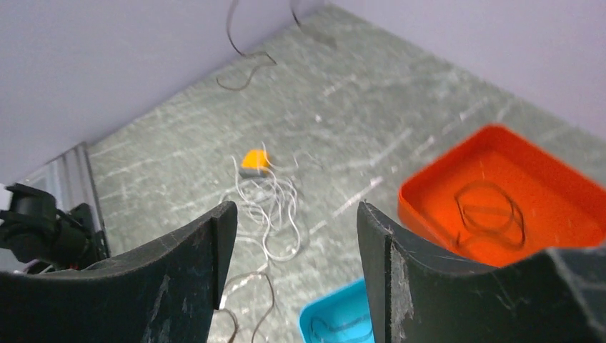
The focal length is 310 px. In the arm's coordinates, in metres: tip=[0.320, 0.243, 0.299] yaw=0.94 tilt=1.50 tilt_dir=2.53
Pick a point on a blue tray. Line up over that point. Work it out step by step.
Blue tray: pixel (335, 317)
Going straight down, the gripper lands at: (353, 320)
Gap right in the image: about -0.022 m
Gap up in the image: about 0.004 m
Image right, in the arm's axes = (cos(yaw), sin(yaw)) = (cos(0.94), sin(0.94)) = (0.590, 0.808)
Image up, in the arm's axes = (-sin(yaw), cos(yaw)) = (-0.808, 0.590)
Move = gap right * image right + gap up * image up = -0.022 * (0.590, 0.808) + 0.004 * (-0.808, 0.590) = (-0.016, -0.015) m
Goal = tip + move = (0.320, 0.243) + (-0.016, -0.015) = (0.304, 0.228) m
Length of the move = sqrt((-0.016)^2 + (-0.015)^2) = 0.022 m
Lined up before the move (within 0.02 m)? 0.022 >= 0.02, so no
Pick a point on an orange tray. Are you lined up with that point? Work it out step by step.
Orange tray: pixel (497, 201)
Going straight down, the gripper lands at: (353, 320)
Gap right in the image: about 0.210 m
Gap up in the image: about 0.141 m
Image right, in the arm's axes = (cos(yaw), sin(yaw)) = (cos(0.94), sin(0.94)) = (0.590, 0.808)
Image up, in the arm's axes = (-sin(yaw), cos(yaw)) = (-0.808, 0.590)
Move = gap right * image right + gap up * image up = 0.210 * (0.590, 0.808) + 0.141 * (-0.808, 0.590) = (0.010, 0.253) m
Goal = tip + move = (0.320, 0.243) + (0.010, 0.253) = (0.330, 0.496) m
Length of the move = sqrt(0.010^2 + 0.253^2) = 0.253 m
Lined up (within 0.02 m)? 0.253 >= 0.02, so no
